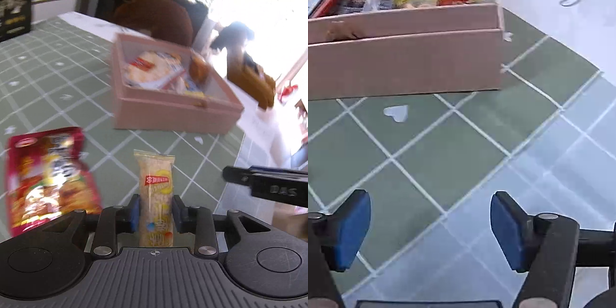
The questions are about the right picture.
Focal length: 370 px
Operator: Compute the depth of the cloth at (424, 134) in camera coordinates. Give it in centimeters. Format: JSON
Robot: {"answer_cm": 22.2}
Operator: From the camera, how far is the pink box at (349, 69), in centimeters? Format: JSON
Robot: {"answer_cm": 21.2}
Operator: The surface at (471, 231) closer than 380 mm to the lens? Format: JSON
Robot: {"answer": true}
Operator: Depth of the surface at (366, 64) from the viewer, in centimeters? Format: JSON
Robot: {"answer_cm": 20.9}
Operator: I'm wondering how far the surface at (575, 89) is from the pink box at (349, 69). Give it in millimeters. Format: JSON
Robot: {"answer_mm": 146}
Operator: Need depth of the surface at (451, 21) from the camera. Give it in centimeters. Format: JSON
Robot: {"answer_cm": 18.7}
